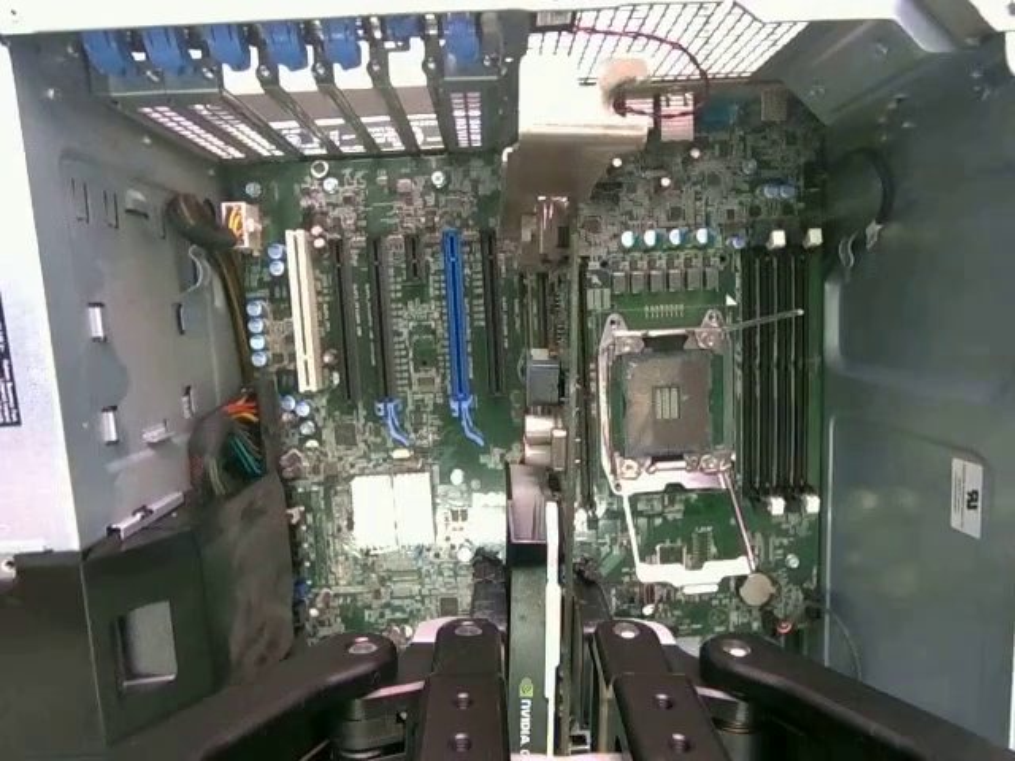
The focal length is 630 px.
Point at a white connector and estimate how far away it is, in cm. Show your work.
Position in the image: (297, 246)
Opposite edges: (297, 231), (311, 390)
Size in the image = √((311 - 297)² + (390 - 231)²) = 160 px
Physical size ≈ 8.4 cm
Distance = focal length × physical size / size in the image = 630 × 8.4 / 160 = 33.1 cm
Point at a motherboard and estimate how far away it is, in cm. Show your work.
Position in the image: (406, 332)
Opposite edges: (280, 418), (816, 359)
Size in the image = √((816 - 280)² + (418 - 359)²) = 539 px
Physical size ≈ 30.2 cm
Distance = focal length × physical size / size in the image = 630 × 30.2 / 539 = 35.3 cm
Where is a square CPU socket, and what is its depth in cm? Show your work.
Position in the image: (668, 387)
Opposite edges: (667, 352), (667, 455)
Size in the image = 455 - 352 = 103 px
Physical size ≈ 5.9 cm
Distance = focal length × physical size / size in the image = 630 × 5.9 / 103 = 36.1 cm
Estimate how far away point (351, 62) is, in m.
0.223
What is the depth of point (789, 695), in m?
0.087
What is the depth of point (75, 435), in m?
0.210
